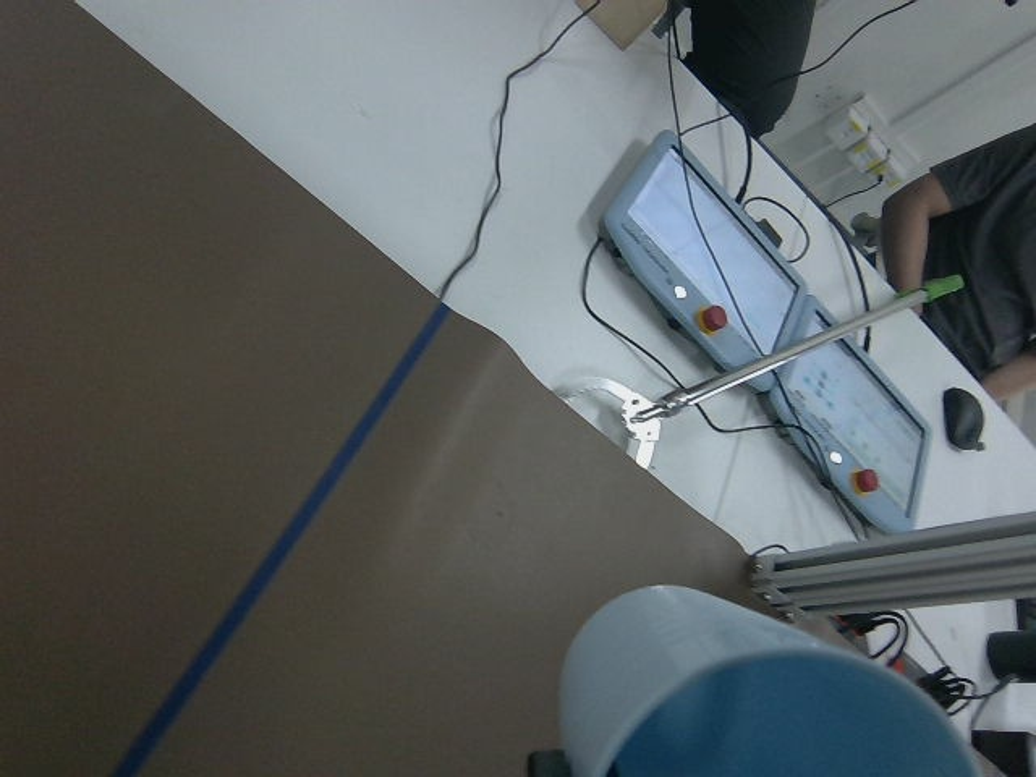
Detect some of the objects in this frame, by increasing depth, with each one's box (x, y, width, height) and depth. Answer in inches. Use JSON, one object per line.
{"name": "metal rod", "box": [753, 512, 283, 100], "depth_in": 20.5}
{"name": "metal rod", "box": [633, 288, 296, 133], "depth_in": 33.7}
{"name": "tablet with red button", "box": [602, 133, 204, 238], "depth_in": 37.4}
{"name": "tablet with red button", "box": [766, 298, 163, 235], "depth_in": 42.5}
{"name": "black computer mouse", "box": [942, 387, 42, 63], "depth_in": 51.5}

